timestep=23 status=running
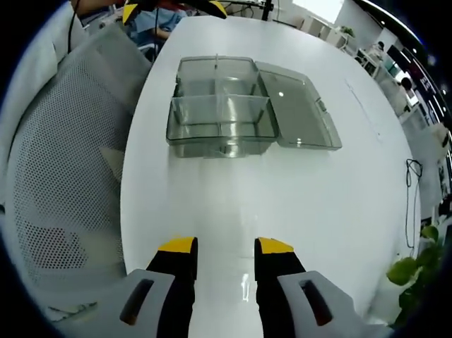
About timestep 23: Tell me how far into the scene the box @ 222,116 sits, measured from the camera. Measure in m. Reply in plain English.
The distance from the camera to the box @ 222,116 is 0.187 m.
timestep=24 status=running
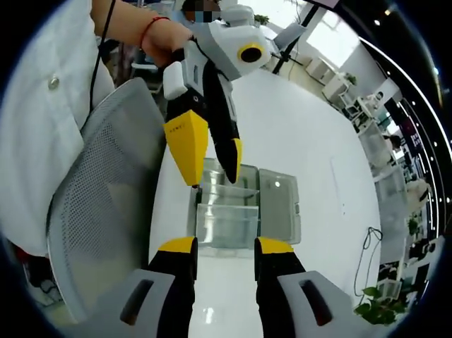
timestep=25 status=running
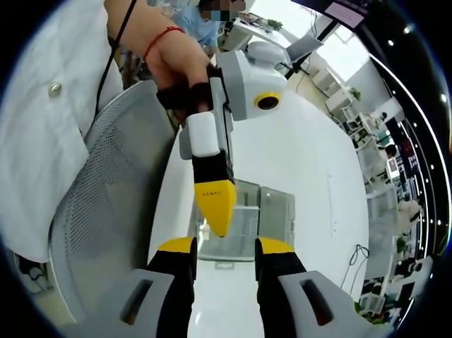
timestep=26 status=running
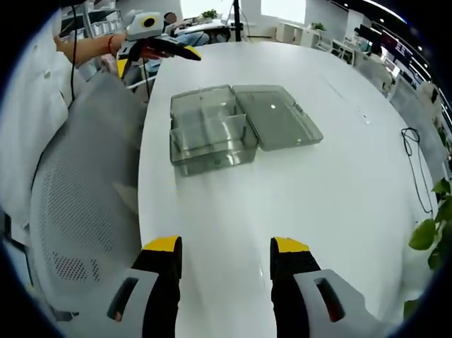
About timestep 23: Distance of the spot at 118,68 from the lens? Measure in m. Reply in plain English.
Relative to the camera, the spot at 118,68 sits at a depth of 0.171 m.
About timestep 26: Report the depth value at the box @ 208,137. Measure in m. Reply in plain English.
Looking through the camera, the box @ 208,137 is about 0.226 m away.
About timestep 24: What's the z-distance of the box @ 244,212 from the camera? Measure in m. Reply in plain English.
From where the picture was taken, the box @ 244,212 is about 0.301 m away.
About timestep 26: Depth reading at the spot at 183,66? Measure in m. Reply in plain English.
From where the picture was taken, the spot at 183,66 is about 0.428 m away.
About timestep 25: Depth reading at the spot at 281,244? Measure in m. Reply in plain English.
The spot at 281,244 sits 0.087 m from the camera.
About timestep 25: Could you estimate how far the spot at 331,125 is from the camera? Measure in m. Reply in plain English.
From where the picture was taken, the spot at 331,125 is about 0.753 m away.
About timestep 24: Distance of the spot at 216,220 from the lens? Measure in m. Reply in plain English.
The depth at the spot at 216,220 is 0.278 m.
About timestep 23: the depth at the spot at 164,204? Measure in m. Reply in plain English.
The distance between the lens and the spot at 164,204 is 0.158 m.
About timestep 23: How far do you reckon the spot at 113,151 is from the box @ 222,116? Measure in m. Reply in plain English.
The direct distance between the spot at 113,151 and the box @ 222,116 works out to 0.164 m.
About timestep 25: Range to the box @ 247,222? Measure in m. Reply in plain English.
The camera is separated from the box @ 247,222 by 0.304 m.
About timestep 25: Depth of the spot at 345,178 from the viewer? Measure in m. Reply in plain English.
From the lens, the spot at 345,178 is about 0.591 m away.
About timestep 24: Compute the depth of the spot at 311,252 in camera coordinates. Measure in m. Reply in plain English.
In camera coordinates, the spot at 311,252 has a depth of 0.310 m.
